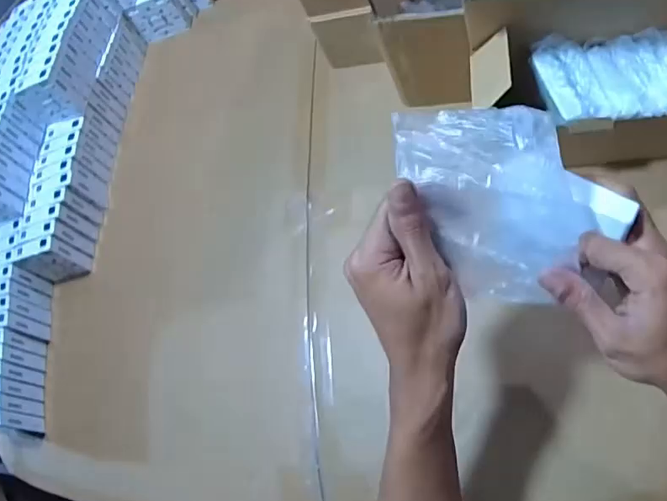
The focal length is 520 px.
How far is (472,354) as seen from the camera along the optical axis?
486mm

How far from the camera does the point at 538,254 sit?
0.30 metres

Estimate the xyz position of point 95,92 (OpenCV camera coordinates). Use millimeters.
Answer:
(-378, -213, 710)

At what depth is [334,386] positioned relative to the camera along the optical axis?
52.3 centimetres

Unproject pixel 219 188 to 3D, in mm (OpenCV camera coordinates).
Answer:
(-148, -74, 654)

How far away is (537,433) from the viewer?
445mm

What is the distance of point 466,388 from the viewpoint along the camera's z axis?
48.1 centimetres

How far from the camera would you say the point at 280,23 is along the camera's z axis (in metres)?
0.71

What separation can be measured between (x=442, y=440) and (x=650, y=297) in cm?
16.7

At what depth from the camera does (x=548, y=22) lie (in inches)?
16.62

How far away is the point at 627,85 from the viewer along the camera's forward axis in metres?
0.41

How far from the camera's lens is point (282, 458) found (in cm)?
51.8

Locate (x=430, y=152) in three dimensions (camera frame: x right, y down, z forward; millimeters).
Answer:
(57, -57, 296)
